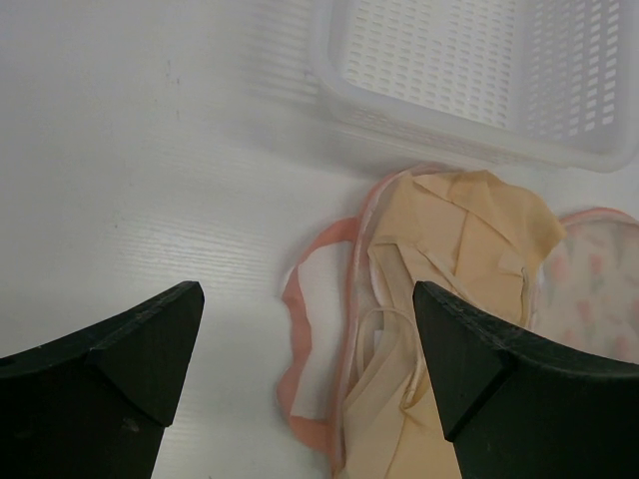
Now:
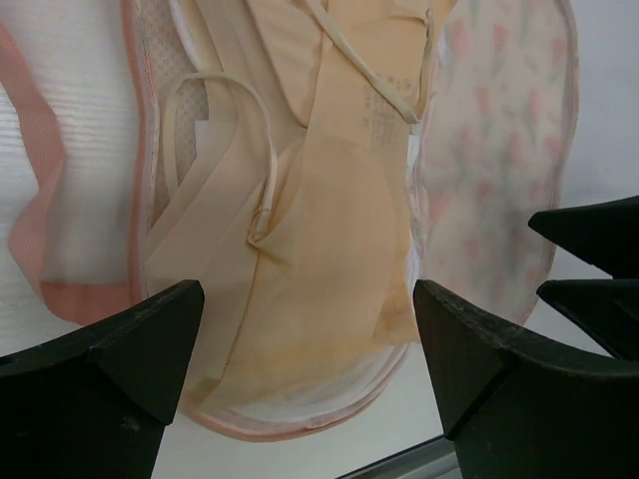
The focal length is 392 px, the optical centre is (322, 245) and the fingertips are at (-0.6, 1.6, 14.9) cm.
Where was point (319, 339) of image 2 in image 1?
out of view
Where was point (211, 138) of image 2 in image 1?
[384, 341]
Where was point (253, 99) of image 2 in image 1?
[409, 322]
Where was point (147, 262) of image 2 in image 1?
[346, 414]
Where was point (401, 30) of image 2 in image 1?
[504, 280]
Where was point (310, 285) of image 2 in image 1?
[440, 445]
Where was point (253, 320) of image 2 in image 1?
[402, 462]
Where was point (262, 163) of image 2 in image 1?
[412, 360]
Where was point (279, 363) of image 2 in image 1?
out of view
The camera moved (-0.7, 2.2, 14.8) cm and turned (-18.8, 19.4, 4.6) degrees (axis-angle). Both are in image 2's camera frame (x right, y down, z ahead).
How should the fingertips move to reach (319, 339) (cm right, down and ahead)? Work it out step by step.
In image 1: out of view, so can't triangulate
Depth by eye ~ 20.3 cm
Right of the camera = (x - centre x) * depth / focal length = (319 - 322) * 20.3 / 392 = -0.2 cm
Down from the camera = (y - centre y) * depth / focal length = (339 - 245) * 20.3 / 392 = 4.9 cm
From the fingertips = (right, down, depth) - fingertips = (-0.2, 4.9, 20.3) - (-0.6, 1.6, 14.9) = (0.4, 3.3, 5.4) cm
Would closing now pinch that exact spot? no
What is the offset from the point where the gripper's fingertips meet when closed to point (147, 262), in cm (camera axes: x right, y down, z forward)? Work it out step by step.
In image 1: (346, 414)
Lens distortion: small
Corrected for the turn = (346, 414) rotated by (18.8, -19.4, -4.6) degrees = (221, 281)
Shift in x = 221 - 147 = 74 px
Pixels from centre = 221 - 322 = -101 px
Depth = (focal length * move right - pixels from centre * move ahead) / shift = (392 * (-0.7) - (-101) * 14.8) / 74 = (-274.4 - (-1494.8)) / 74 = 1220.4 / 74 = 16.5 cm
Right of the camera = (x - centre x) * depth / focal length = (147 - 322) * 16.5 / 392 = -7.4 cm
Down from the camera = (y - centre y) * depth / focal length = (262 - 245) * 16.5 / 392 = 0.7 cm
From the fingertips = (right, down, depth) - fingertips = (-7.4, 0.7, 16.5) - (-0.6, 1.6, 14.9) = (-6.8, -0.9, 1.6) cm
Would closing now pinch that exact spot? no
